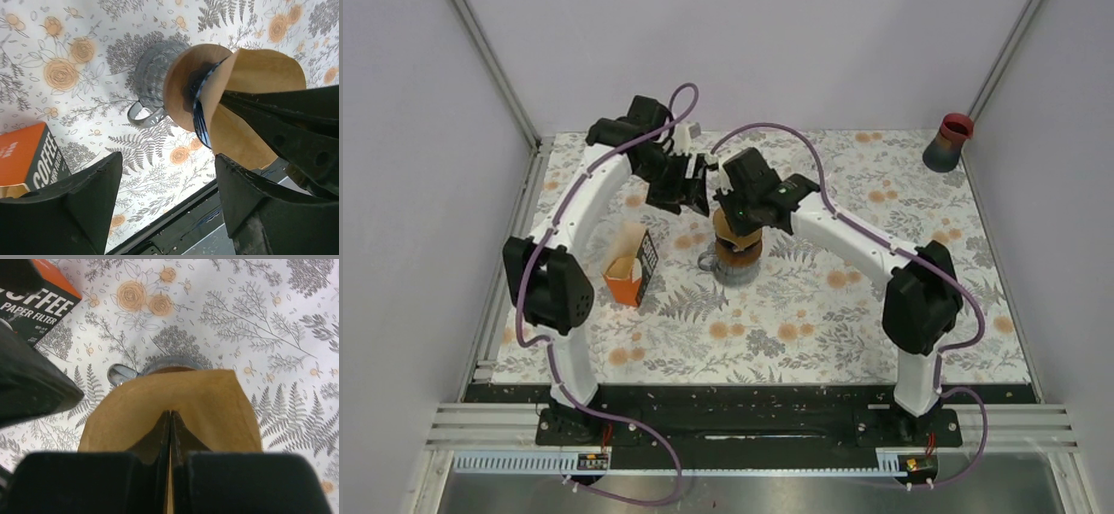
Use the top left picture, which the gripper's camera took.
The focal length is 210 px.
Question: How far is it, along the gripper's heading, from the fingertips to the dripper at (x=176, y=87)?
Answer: Approx. 0.090 m.

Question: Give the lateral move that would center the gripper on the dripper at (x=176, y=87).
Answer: About 0.008 m to the right.

